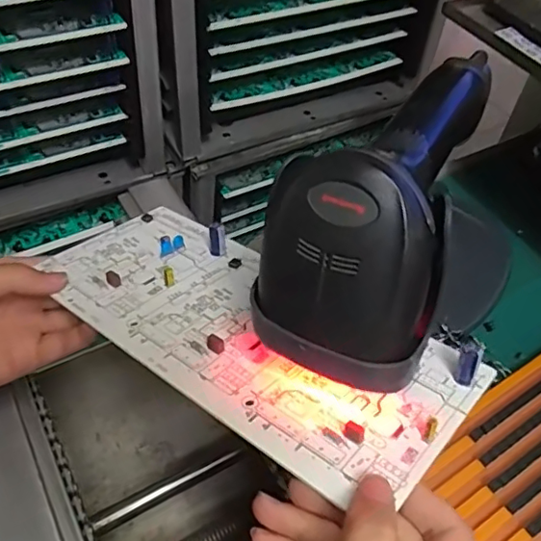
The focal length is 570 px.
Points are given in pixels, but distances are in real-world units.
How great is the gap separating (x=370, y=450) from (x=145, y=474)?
267 millimetres

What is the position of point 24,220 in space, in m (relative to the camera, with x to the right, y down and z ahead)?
(-0.225, -0.045, 0.518)

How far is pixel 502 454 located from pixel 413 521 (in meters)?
0.139

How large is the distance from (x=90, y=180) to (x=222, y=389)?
0.340 meters

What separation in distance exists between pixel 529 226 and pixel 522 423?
0.199 meters

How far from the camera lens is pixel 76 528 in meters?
0.320

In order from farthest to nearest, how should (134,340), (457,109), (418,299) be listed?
(134,340)
(457,109)
(418,299)

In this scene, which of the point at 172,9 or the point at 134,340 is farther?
the point at 172,9

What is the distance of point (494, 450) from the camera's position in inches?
13.32

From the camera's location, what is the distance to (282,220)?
0.221 metres

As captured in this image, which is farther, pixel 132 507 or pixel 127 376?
pixel 127 376

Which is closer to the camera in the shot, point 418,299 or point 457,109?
point 418,299

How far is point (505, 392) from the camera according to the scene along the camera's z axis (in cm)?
36.3

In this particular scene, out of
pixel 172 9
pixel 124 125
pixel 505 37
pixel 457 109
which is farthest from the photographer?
pixel 124 125

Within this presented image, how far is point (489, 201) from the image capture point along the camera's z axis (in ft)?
1.634

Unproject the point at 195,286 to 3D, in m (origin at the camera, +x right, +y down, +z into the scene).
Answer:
(-0.044, 0.009, 0.334)

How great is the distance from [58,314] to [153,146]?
0.237 m

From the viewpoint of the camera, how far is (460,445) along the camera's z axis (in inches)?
13.35

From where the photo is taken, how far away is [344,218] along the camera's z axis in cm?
20.2

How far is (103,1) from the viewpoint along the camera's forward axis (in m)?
0.406

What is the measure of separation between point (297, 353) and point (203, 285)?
0.381 feet

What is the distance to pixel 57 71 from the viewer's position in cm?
42.9

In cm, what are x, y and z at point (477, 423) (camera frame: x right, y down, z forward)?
(12.7, 9.4, 34.7)
